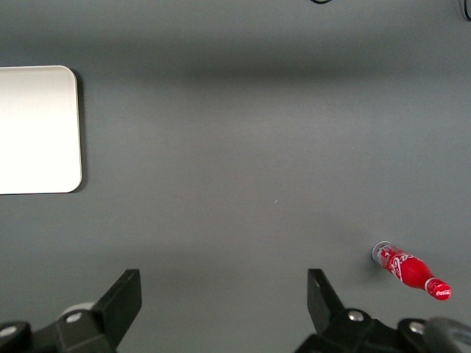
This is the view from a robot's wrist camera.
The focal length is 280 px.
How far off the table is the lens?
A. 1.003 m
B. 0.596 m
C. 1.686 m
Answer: B.
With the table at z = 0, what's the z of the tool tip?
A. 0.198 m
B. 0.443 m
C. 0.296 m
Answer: B.
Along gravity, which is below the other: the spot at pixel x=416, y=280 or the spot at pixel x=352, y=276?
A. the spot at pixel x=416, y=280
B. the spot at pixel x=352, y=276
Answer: B.
